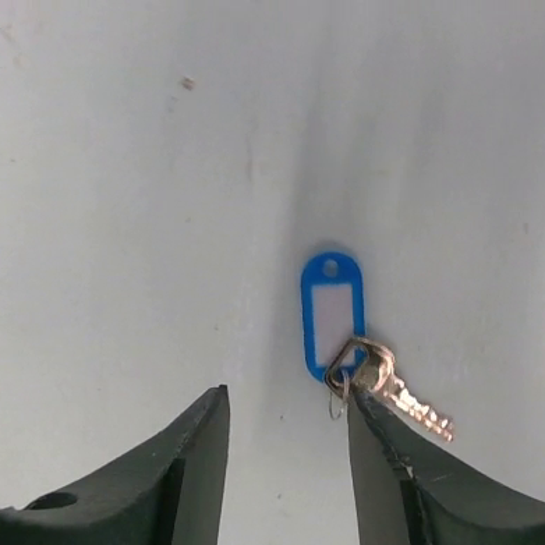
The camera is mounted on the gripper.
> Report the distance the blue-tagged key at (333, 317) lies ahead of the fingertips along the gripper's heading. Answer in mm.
about 51 mm
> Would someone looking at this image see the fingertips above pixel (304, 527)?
yes
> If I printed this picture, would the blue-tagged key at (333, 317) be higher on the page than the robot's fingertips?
yes
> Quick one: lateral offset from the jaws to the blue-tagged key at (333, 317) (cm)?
1.7 cm to the right
